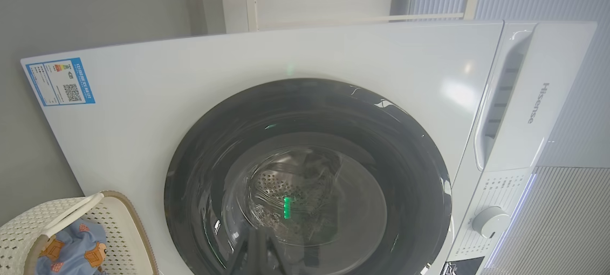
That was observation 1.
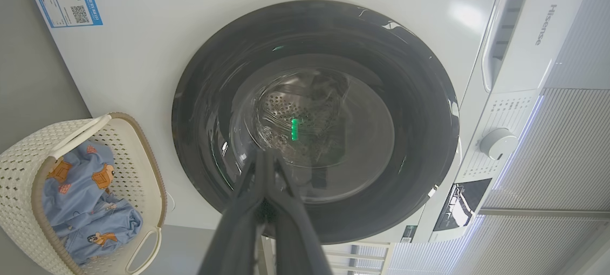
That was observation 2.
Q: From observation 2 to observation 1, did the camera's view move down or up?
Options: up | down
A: up
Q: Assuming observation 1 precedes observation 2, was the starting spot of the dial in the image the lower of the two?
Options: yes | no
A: yes
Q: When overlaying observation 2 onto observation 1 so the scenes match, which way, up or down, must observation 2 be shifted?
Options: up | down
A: down
